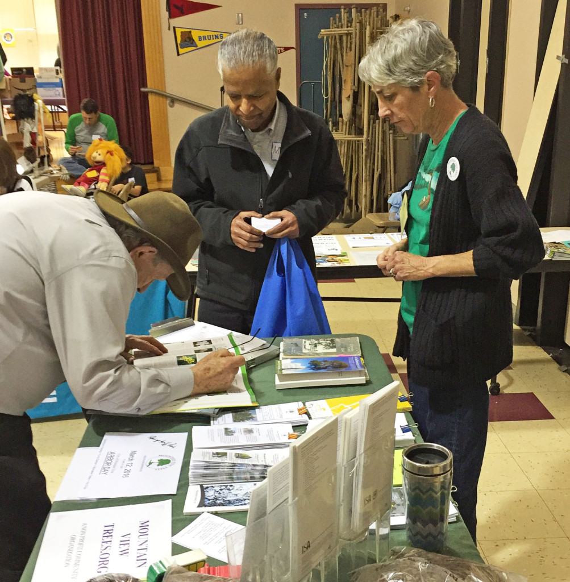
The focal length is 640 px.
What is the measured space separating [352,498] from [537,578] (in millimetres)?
1485

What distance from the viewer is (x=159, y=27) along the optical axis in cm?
805

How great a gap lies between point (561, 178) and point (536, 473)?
1895mm

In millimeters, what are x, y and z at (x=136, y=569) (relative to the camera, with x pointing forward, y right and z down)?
(1122, -262, 490)

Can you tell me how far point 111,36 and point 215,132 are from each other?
706 centimetres

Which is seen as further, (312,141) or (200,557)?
(312,141)

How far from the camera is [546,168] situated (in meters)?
4.00

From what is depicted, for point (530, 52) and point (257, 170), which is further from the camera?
point (530, 52)

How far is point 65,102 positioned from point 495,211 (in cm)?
1135

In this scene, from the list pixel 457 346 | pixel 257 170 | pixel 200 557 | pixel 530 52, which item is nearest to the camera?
pixel 200 557

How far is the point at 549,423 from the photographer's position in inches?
126

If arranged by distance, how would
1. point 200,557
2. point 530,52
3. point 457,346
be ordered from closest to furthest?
point 200,557 → point 457,346 → point 530,52

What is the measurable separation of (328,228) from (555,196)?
3652 millimetres

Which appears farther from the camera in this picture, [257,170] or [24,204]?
[257,170]

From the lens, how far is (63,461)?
298 centimetres

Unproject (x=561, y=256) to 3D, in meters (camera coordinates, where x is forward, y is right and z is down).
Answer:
(3.21, 1.39, -0.18)

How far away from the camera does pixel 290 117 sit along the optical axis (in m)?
2.29

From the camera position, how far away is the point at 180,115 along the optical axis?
8406mm

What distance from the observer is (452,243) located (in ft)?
5.54

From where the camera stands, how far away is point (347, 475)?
1.03 metres

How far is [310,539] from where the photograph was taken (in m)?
0.96

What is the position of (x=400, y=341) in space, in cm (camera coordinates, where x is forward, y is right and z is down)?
(198, 36, 16)

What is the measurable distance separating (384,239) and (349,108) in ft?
12.9
